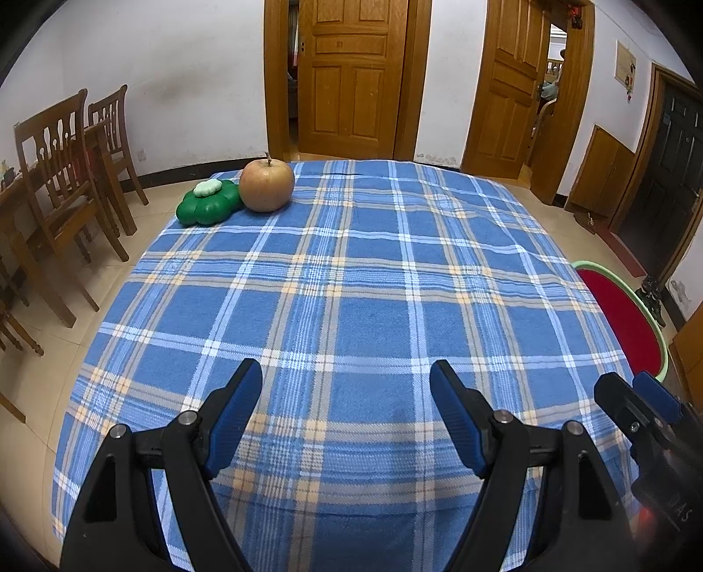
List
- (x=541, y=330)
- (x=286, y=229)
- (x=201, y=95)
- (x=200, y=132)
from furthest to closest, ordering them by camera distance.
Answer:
1. (x=200, y=132)
2. (x=201, y=95)
3. (x=286, y=229)
4. (x=541, y=330)

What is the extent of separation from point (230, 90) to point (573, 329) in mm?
1949

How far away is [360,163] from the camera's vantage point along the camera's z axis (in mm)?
413

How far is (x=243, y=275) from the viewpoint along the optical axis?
9.13 inches

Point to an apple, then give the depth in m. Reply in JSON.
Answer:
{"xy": [267, 185], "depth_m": 0.276}

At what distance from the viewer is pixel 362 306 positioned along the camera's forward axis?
8.42 inches

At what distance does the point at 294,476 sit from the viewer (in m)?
0.12

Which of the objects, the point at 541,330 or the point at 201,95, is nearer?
the point at 541,330

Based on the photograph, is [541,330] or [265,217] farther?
[265,217]

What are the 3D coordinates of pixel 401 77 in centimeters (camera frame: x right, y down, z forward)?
(35.5, -143.2, 137.6)

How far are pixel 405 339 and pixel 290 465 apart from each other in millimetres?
118

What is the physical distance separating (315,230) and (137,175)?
2.34 m

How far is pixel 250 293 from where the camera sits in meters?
0.22

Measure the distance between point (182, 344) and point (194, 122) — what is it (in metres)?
1.94

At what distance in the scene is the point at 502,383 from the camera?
0.550ft

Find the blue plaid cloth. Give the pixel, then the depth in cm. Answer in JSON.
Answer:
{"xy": [352, 286], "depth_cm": 22.9}

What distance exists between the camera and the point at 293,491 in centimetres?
11.7

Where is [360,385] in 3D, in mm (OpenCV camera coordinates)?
(8, 61, 167)

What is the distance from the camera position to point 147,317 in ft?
0.62
